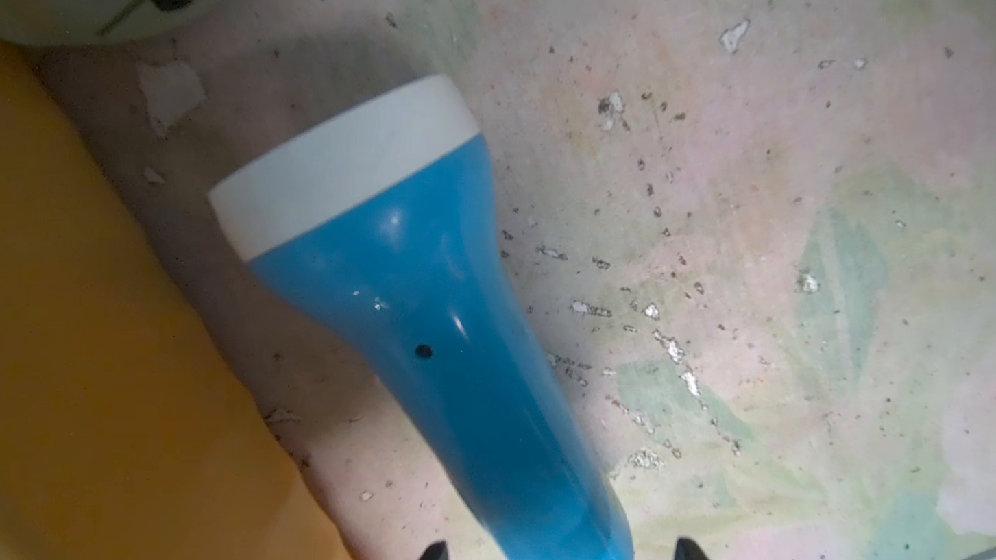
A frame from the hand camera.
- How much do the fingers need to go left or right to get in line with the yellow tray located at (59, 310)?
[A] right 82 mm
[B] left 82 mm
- [B] left 82 mm
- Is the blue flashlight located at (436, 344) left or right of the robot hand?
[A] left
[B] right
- [A] left
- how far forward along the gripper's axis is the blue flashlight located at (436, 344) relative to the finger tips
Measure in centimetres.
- 0.6 cm
